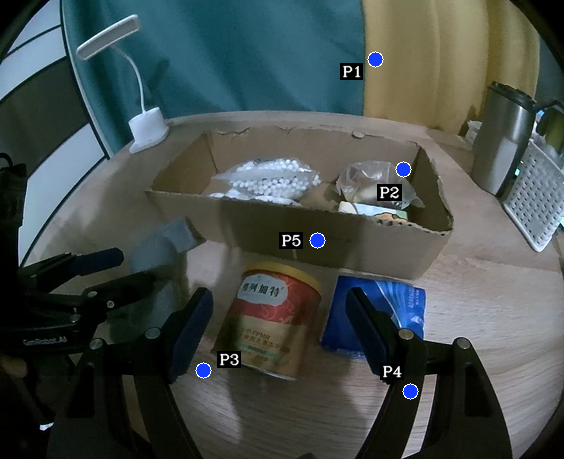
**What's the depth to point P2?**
Its depth is about 19.8 cm.

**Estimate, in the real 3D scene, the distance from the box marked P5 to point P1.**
About 39.0 cm, straight-line.

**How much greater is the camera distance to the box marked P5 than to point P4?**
Something like 11.2 cm.

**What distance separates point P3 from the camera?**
The camera is 13.4 cm from point P3.

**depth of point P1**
28.7 cm from the camera.

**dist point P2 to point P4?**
I'd say 21.3 cm.

